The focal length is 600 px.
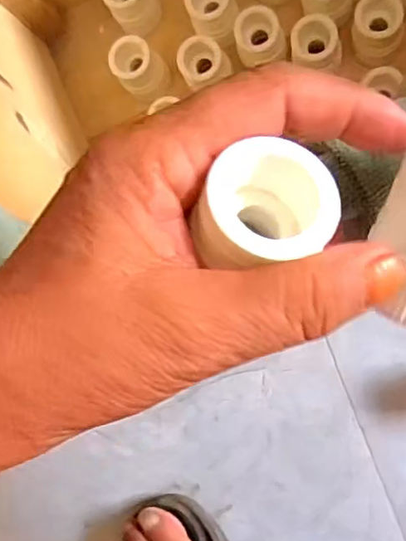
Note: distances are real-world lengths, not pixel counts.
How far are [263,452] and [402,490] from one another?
0.11m

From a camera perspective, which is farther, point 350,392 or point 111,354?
point 350,392

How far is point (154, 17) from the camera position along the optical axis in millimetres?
514

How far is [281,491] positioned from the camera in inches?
18.48

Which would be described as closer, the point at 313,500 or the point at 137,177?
the point at 137,177

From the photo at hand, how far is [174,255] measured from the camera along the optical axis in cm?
14.7

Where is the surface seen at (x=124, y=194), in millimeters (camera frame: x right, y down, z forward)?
(-18, -17, 140)

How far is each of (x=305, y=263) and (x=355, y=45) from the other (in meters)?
0.38

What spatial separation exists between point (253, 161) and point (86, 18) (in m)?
0.44

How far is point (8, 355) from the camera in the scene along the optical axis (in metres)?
0.13

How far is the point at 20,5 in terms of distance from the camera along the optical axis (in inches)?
18.97

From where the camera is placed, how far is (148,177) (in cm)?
14.2

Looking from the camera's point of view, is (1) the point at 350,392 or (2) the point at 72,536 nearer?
(1) the point at 350,392

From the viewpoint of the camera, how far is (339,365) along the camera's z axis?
46.6 centimetres

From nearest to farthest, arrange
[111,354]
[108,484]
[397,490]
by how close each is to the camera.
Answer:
[111,354] → [397,490] → [108,484]

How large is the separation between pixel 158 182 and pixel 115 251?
0.79 inches

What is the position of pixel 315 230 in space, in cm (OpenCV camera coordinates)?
(2.8, -1.0, 14.7)

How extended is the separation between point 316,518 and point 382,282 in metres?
0.38

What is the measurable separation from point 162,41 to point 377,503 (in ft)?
1.40

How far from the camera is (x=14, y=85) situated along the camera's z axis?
0.43 m

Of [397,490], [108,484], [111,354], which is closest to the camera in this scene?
[111,354]

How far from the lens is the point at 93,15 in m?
0.53

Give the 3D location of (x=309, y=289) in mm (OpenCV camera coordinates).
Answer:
(24, 4, 136)
